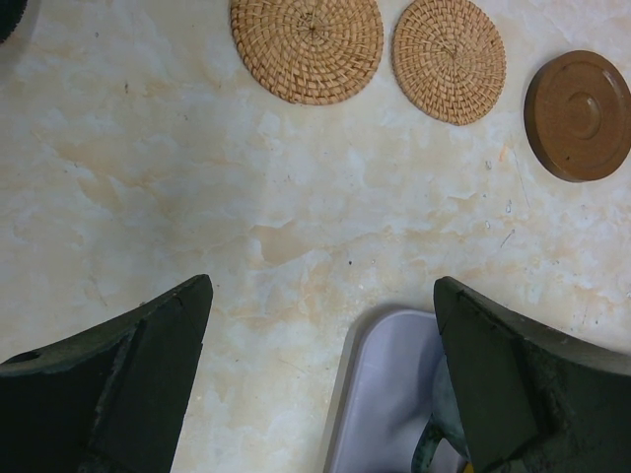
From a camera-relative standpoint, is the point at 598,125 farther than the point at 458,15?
Yes

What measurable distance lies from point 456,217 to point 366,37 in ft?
0.48

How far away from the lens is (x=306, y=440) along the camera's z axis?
0.865ft

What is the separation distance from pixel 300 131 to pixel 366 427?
0.693 ft

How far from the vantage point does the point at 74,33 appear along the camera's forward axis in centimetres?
22.5

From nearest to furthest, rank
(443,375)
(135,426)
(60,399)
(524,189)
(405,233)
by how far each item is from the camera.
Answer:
(60,399) < (135,426) < (443,375) < (405,233) < (524,189)

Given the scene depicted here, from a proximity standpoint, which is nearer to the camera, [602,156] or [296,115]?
[296,115]

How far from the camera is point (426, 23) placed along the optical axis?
28.4 centimetres

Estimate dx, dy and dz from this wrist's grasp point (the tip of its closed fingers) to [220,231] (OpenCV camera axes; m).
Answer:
(-0.065, -0.023, 0.099)

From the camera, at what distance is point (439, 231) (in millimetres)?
292

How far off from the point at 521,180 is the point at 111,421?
0.32m

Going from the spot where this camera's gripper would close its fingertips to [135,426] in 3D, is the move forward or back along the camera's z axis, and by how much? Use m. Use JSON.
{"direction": "back", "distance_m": 0.058}

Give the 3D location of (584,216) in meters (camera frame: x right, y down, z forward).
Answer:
(0.229, -0.018, 0.331)

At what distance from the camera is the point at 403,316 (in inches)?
10.75

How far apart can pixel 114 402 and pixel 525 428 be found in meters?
0.09

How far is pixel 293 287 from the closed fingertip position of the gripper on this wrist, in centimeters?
11.4

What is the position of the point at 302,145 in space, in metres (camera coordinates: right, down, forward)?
(-0.013, -0.063, 0.263)

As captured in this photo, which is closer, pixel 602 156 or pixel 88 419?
pixel 88 419

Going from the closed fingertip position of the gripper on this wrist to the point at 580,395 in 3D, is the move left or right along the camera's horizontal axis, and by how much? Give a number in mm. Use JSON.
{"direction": "right", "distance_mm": 43}

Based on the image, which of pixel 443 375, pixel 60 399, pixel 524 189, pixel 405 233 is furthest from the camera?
pixel 524 189

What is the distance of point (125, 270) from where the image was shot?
9.16 inches

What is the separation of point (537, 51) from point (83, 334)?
37.4cm

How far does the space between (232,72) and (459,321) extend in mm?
212

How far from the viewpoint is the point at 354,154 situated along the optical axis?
0.27 m

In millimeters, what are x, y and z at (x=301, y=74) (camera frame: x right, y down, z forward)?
(-13, -109, 258)

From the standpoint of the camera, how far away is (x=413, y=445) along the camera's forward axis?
28.1 cm

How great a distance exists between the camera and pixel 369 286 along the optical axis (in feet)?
0.91
